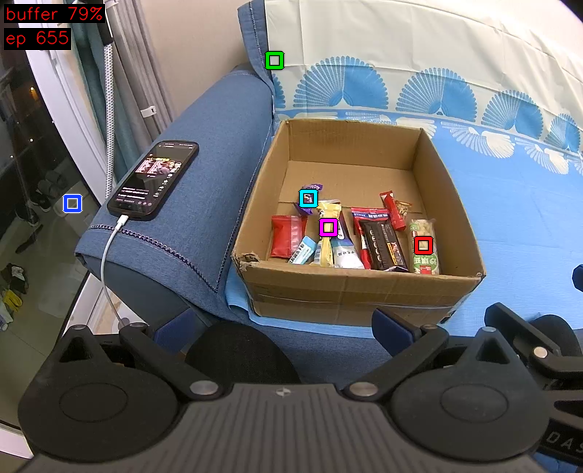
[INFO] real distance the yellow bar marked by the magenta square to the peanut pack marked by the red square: 14 cm.
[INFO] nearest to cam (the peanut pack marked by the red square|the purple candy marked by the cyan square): The peanut pack.
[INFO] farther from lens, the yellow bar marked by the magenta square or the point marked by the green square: The point marked by the green square.
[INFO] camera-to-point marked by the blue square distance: 96 cm.
